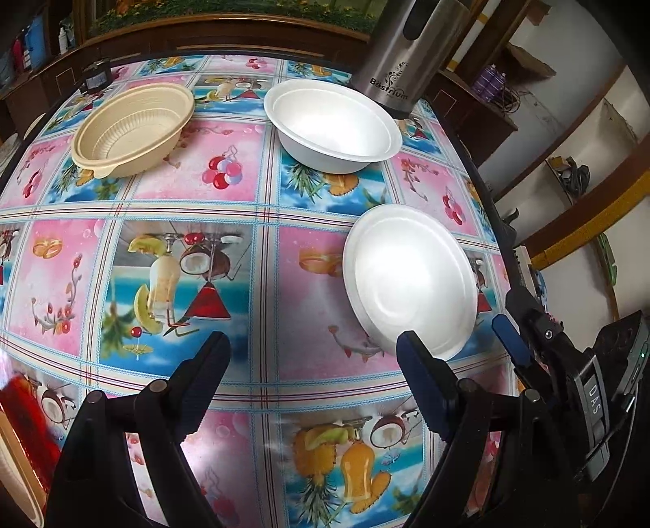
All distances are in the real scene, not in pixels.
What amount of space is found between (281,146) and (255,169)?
49 mm

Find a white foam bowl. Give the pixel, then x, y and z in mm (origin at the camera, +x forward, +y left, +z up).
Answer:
(331, 124), at (277, -24, 177)

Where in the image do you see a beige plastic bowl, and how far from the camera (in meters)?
[132, 128], 0.213 meters

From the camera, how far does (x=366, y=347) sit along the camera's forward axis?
7.52 inches

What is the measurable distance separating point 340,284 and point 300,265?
1.43 inches

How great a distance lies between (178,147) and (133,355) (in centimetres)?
21.1

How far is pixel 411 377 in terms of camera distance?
3.68 inches

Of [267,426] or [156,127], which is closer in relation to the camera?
[267,426]

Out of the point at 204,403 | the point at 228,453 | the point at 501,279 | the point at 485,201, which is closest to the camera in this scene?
the point at 204,403

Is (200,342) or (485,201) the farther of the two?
(485,201)

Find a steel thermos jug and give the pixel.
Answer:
(410,53)

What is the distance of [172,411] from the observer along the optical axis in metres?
0.062

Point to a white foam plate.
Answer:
(410,280)

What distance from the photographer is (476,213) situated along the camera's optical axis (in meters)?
0.312

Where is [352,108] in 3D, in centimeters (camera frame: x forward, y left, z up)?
(26.6, -5.0, 19.7)

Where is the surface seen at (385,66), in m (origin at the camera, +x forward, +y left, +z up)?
(0.280, -0.112, 0.304)

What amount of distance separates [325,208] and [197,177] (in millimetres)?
129

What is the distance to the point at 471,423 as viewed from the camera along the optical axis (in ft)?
0.169

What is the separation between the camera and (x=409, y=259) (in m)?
0.223

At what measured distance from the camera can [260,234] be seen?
0.676ft

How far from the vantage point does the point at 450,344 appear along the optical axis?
165 mm
